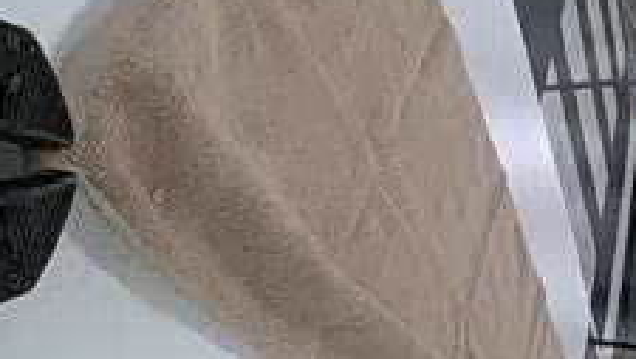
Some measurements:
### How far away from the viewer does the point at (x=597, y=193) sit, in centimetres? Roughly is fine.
581 cm.

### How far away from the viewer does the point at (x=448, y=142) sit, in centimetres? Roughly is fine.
49 cm.

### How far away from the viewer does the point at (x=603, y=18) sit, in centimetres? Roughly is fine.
607 cm.

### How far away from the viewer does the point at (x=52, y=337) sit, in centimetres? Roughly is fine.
24 cm.

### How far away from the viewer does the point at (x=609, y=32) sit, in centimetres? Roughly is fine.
627 cm.

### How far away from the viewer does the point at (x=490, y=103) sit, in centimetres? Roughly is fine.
60 cm.

